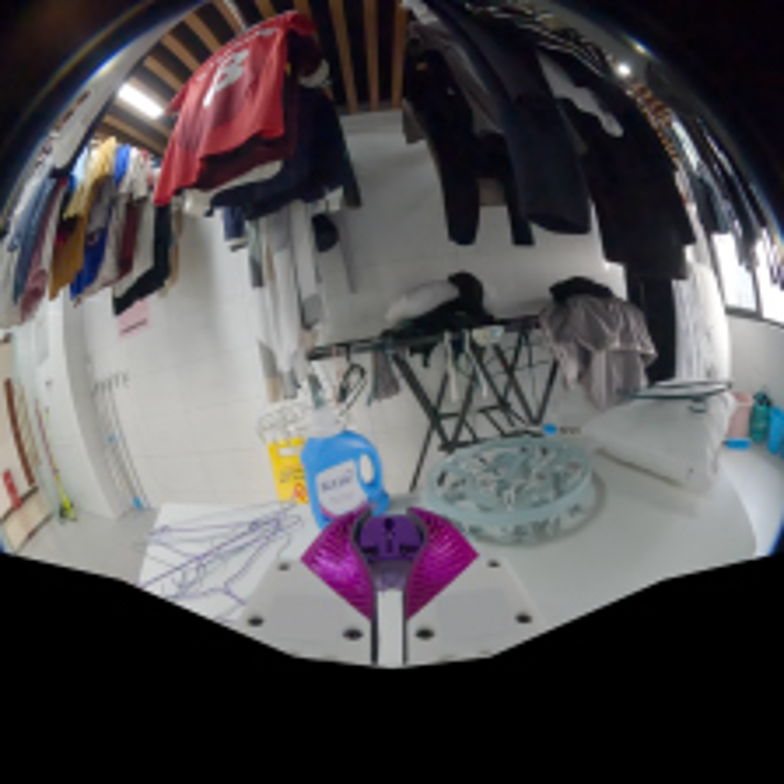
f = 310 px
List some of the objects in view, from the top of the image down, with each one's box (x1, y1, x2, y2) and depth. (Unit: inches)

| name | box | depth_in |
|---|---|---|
| gray shirt | [539, 294, 658, 410] | 39.4 |
| black folding drying rack | [308, 315, 560, 490] | 63.3 |
| blue detergent bottle | [301, 406, 388, 528] | 20.5 |
| round glass tray | [424, 438, 595, 542] | 20.6 |

